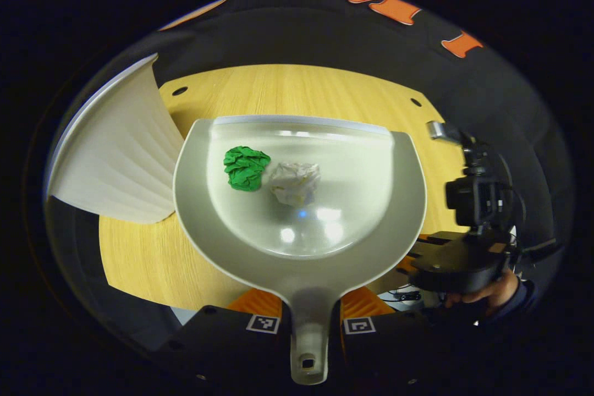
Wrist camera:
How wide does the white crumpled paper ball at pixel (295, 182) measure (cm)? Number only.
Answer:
4.1
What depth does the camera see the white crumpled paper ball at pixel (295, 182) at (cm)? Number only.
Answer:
14.6
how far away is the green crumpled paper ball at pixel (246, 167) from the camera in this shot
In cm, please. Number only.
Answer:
13.9
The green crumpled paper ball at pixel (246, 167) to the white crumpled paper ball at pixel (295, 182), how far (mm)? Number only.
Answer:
44
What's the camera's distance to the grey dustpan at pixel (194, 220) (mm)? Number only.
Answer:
108
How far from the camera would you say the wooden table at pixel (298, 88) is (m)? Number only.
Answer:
0.373
